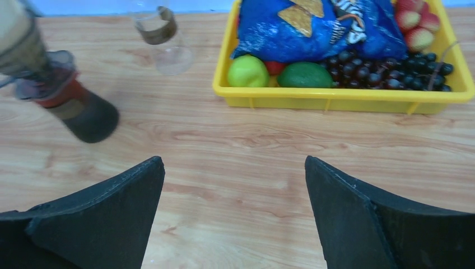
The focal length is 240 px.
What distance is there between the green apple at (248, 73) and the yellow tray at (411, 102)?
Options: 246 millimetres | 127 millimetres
246 millimetres

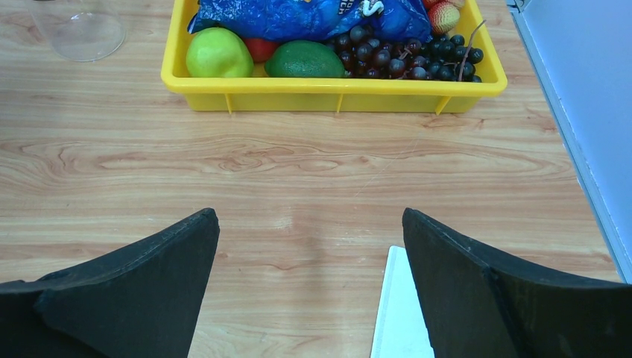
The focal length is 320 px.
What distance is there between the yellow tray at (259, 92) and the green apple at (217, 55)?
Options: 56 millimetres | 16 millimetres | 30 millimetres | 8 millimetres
56 millimetres

